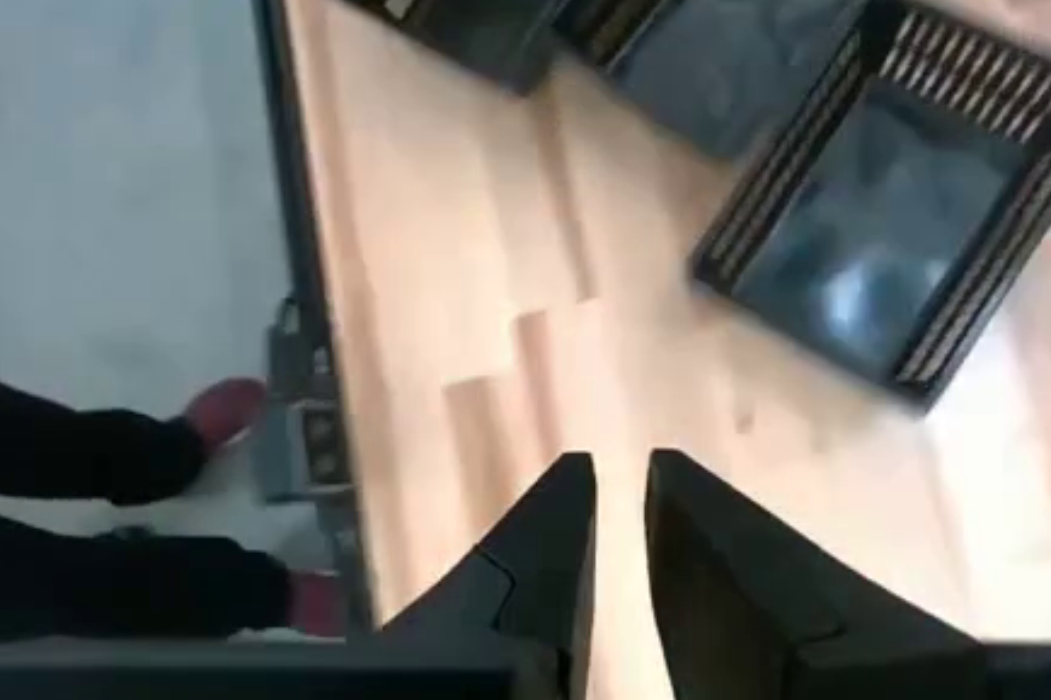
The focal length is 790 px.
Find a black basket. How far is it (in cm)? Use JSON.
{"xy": [902, 197], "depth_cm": 36.4}
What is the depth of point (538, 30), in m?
0.390
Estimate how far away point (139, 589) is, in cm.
94.5
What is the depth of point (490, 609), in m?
0.064
